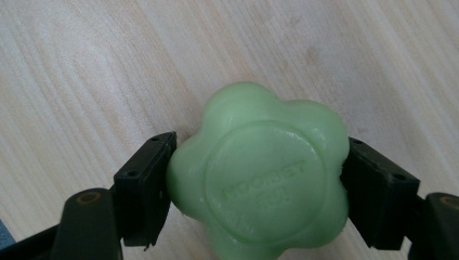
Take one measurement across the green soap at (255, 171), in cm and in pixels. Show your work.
Actual size ≈ 5.1 cm
Edge pixels: (168, 171), (340, 171)
Size in the image = 340 - 168 = 172 px
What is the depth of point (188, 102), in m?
0.107
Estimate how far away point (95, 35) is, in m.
0.104
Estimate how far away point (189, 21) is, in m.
0.104
